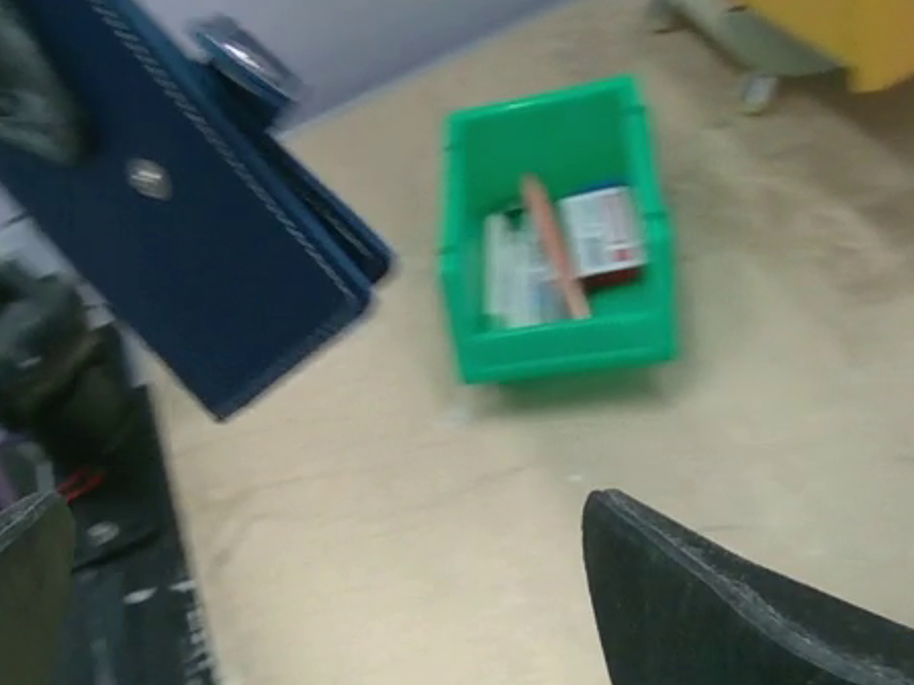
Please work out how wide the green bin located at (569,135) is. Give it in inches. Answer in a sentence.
The width across the green bin located at (569,135) works out to 4.8 inches.
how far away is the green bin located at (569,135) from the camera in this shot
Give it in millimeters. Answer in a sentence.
The depth of the green bin located at (569,135) is 562 millimeters.
